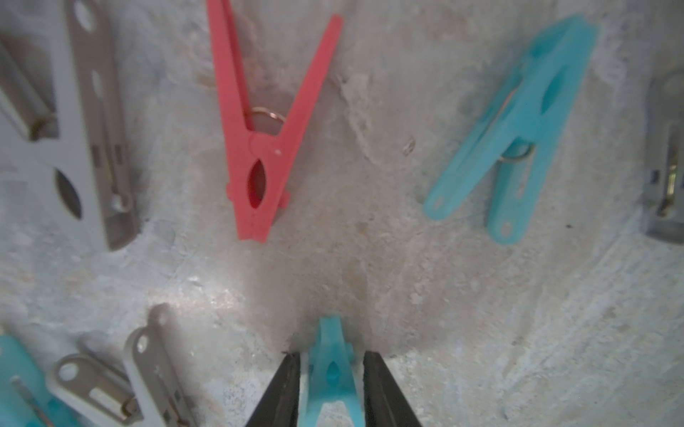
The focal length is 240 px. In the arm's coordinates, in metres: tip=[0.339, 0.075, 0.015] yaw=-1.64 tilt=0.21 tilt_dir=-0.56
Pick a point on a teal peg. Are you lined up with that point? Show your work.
Teal peg: pixel (333, 373)
Where the gripper would land: (333, 363)
Error right in the picture ≈ -0.001 m
Error up in the picture ≈ 0.006 m (as if seen from straight overhead; perspective puts the point's pixel below the landing spot)
Picture right, in the arm's axes = (cos(yaw), sin(yaw)) = (cos(-1.64), sin(-1.64)) = (-0.069, -0.998)
Picture up, in the arm's axes = (-sin(yaw), cos(yaw)) = (0.998, -0.069)
Move = error right × picture right + error up × picture up = -0.001 × (-0.069, -0.998) + 0.006 × (0.998, -0.069) = (0.006, 0.001) m
Target = tip + move = (0.339, 0.075) + (0.006, 0.001) = (0.345, 0.076) m
Distance to move = √(0.006² + 0.001²) = 0.006 m
Lined up (within 0.02 m)? 0.006 < 0.02, so yes
